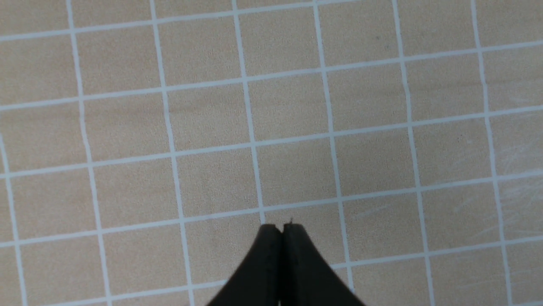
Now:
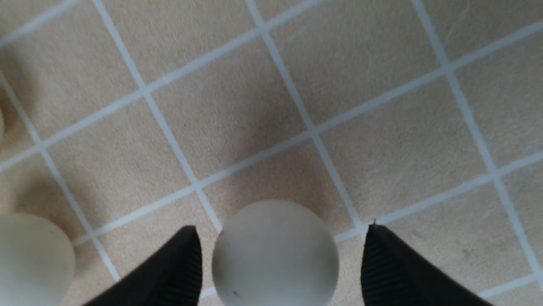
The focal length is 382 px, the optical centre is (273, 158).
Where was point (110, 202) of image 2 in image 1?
out of view
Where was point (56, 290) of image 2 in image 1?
out of view
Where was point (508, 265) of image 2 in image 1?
out of view
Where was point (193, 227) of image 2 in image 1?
on the gripper
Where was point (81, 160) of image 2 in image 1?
out of view
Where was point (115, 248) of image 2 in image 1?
out of view
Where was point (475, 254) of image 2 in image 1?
out of view
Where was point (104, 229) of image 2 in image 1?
out of view
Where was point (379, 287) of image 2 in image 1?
on the gripper
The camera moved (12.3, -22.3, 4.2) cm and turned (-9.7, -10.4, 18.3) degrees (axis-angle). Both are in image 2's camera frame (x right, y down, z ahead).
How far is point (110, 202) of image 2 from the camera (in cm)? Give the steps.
Same point in image 1: out of view, so can't triangulate
Estimated depth ≈ 14.5 cm
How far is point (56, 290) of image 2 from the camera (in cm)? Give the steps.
Same point in image 1: out of view, so can't triangulate
Estimated depth ≈ 12.9 cm
